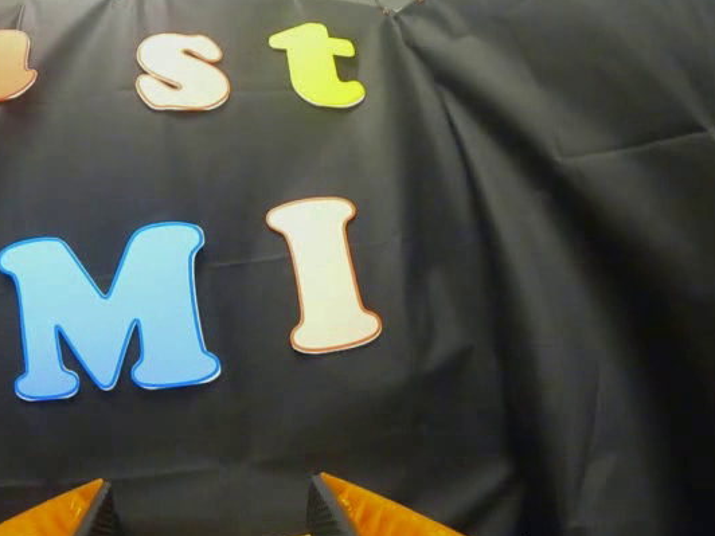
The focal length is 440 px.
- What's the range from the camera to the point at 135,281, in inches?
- 23.7in
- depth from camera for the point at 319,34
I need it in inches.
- 34.6in
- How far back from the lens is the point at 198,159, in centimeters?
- 69.0cm
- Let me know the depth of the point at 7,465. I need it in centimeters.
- 44.1cm
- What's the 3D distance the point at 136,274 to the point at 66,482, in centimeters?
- 41.3cm
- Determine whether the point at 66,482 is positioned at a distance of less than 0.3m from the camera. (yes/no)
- No
